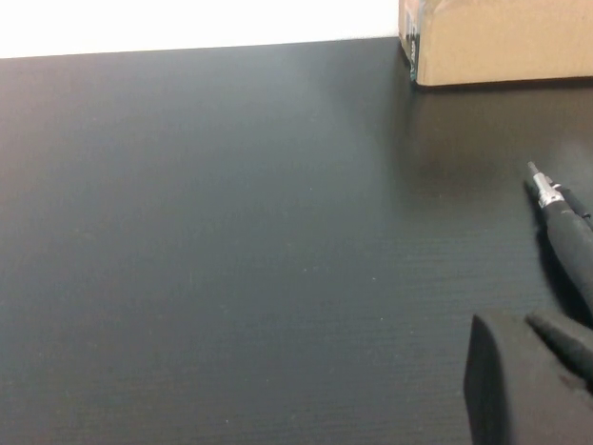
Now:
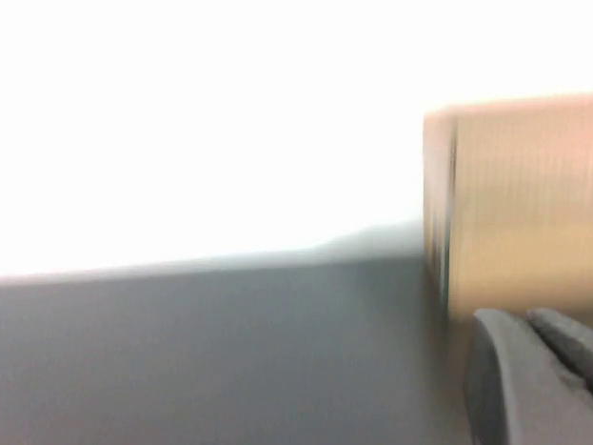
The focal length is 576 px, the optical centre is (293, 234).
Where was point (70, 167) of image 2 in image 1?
out of view
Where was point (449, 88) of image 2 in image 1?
out of view
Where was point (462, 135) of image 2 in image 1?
out of view
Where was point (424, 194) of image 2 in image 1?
out of view
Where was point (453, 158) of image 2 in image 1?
out of view
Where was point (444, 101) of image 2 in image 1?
out of view
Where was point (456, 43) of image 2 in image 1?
out of view
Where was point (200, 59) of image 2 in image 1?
out of view
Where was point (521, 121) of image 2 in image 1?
out of view
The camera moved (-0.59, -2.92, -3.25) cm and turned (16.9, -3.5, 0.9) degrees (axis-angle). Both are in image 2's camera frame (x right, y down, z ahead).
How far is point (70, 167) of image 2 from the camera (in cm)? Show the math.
Match in image 1: out of view, so can't triangulate
Depth by eye: about 62.2 cm
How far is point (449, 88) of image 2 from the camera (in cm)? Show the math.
Match in image 1: out of view, so can't triangulate
Depth by eye: about 56.7 cm
